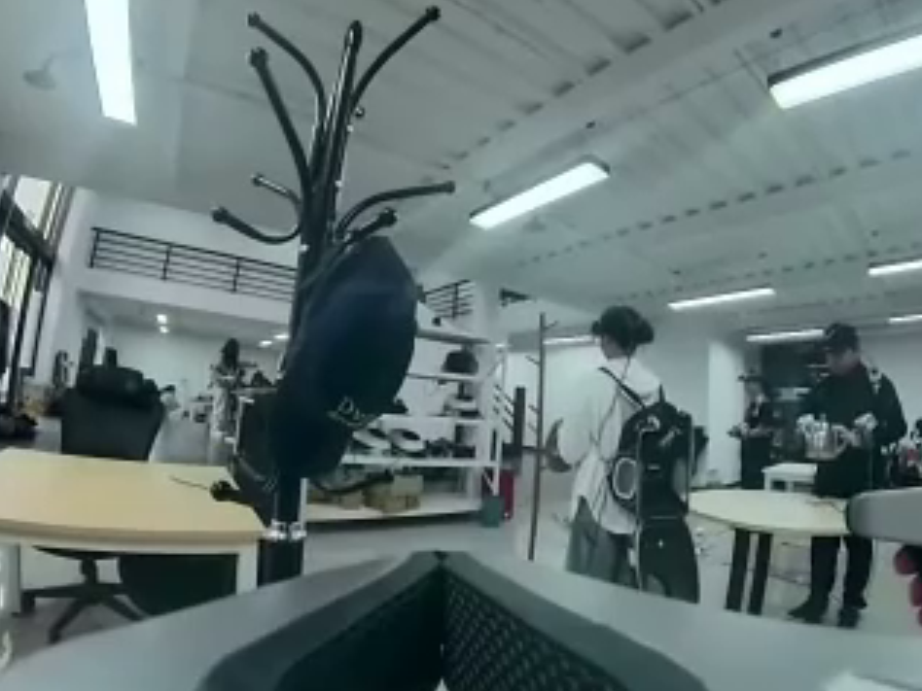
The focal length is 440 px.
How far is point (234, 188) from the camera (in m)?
3.557
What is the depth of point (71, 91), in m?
2.111
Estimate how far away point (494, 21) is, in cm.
174.5
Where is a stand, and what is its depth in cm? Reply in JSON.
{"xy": [319, 234], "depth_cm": 56.1}
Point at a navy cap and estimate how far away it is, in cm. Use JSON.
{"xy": [354, 342], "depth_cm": 43.6}
